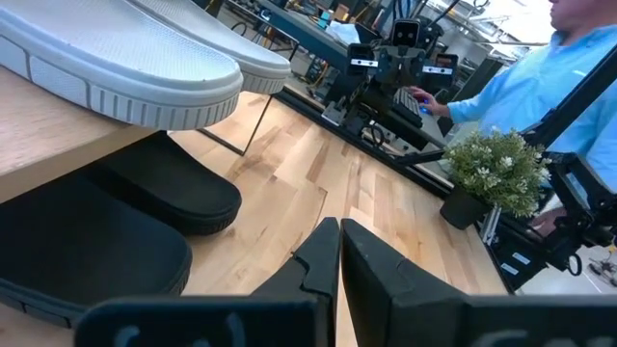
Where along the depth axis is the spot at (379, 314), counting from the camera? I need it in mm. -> It's roughly 64 millimeters from the lens.
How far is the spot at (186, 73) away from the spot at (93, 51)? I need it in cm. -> Around 3.8 centimeters.
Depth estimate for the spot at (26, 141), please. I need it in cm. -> 11.6 centimeters or so.
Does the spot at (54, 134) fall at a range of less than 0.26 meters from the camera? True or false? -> True.
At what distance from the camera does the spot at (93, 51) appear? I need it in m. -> The depth is 0.130 meters.
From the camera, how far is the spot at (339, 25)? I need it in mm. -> It's about 1368 millimeters away.
